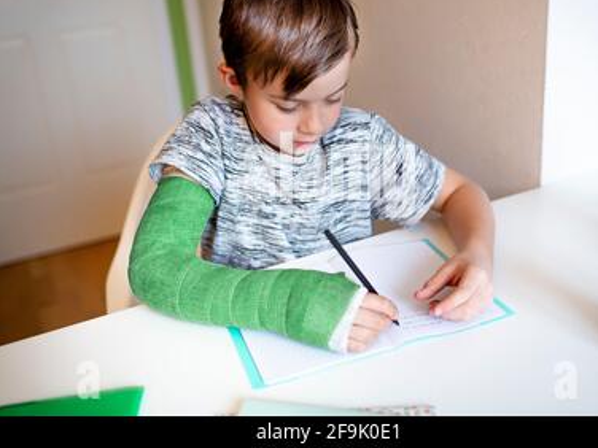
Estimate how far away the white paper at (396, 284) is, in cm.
68.9
